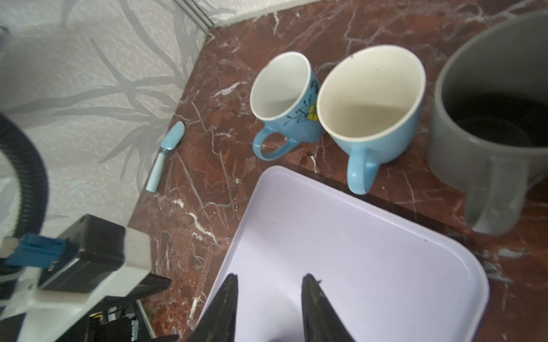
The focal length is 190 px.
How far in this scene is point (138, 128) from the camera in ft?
1.985

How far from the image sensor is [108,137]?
0.559 meters

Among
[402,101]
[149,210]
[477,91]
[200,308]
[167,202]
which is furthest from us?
[149,210]

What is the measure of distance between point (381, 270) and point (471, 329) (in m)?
0.071

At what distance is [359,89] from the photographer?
20.6 cm

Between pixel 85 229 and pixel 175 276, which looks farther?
pixel 175 276

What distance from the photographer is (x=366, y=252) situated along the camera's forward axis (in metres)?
0.221

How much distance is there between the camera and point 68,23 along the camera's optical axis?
1.463 feet

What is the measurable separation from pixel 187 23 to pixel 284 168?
613 millimetres

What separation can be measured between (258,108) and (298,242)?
0.180m

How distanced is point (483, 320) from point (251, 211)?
0.895 feet

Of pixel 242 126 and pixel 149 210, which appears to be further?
pixel 149 210

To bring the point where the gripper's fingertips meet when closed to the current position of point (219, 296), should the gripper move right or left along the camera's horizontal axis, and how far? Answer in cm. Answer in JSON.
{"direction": "left", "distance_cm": 1.8}

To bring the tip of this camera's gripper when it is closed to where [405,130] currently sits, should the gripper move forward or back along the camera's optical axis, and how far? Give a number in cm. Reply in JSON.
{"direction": "forward", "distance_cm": 6.0}

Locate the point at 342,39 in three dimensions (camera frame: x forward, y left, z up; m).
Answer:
(0.315, -0.125, 0.204)

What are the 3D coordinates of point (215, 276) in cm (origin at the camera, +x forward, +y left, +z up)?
(34.5, 9.2, -17.5)

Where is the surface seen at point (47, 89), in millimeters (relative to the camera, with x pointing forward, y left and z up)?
(452, 514, 185)

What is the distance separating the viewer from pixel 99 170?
56.5 cm

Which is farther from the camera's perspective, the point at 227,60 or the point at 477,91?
the point at 227,60

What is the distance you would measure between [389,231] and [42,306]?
0.281 m

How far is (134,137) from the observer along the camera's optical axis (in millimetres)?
605

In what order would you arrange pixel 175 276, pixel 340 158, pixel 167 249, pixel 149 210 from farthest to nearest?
pixel 149 210 > pixel 167 249 > pixel 175 276 > pixel 340 158

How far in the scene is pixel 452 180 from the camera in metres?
0.179

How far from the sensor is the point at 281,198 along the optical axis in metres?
0.303

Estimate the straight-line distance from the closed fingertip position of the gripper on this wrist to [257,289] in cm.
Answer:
22.5

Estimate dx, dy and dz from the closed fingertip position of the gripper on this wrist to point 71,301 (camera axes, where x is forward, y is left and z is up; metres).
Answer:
(0.018, 0.113, -0.020)

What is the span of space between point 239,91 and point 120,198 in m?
0.516
